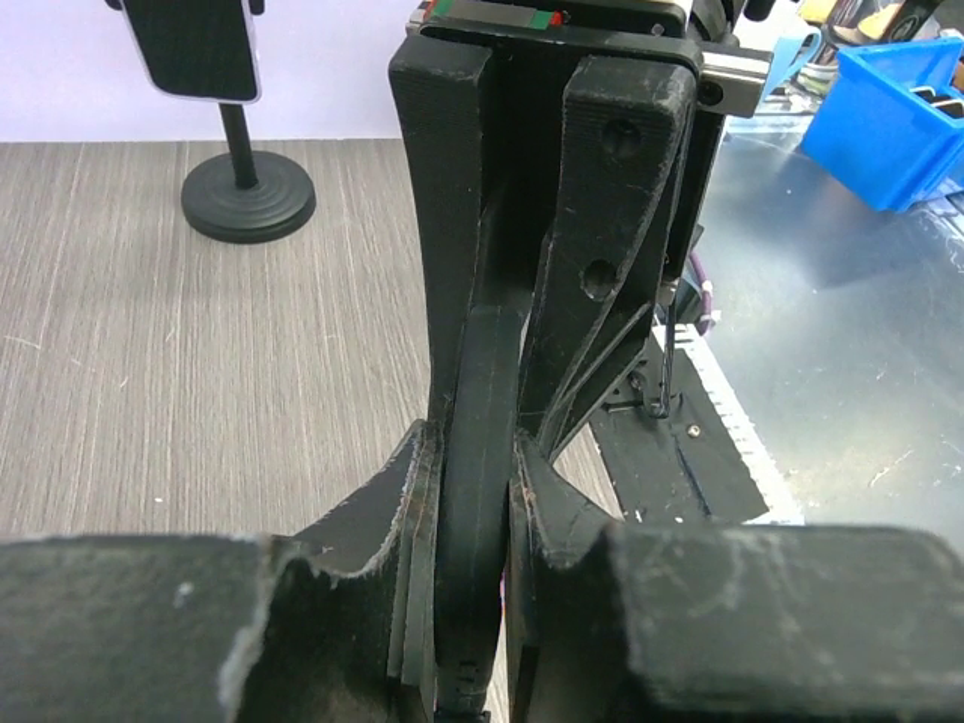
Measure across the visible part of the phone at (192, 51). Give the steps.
Real span ≈ 7.4 cm
Endpoints: (139, 51), (253, 51)
Apparent span = 253 - 139 = 114 px
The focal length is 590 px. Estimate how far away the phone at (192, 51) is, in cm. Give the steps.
Distance from the camera = focal length × real span / apparent span = 590 × 7.4 / 114 = 38.3 cm
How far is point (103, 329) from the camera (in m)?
0.43
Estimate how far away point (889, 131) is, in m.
0.61
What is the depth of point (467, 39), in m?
0.12
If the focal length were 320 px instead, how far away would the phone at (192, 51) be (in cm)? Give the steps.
Distance from the camera = focal length × real span / apparent span = 320 × 7.4 / 114 = 20.8 cm
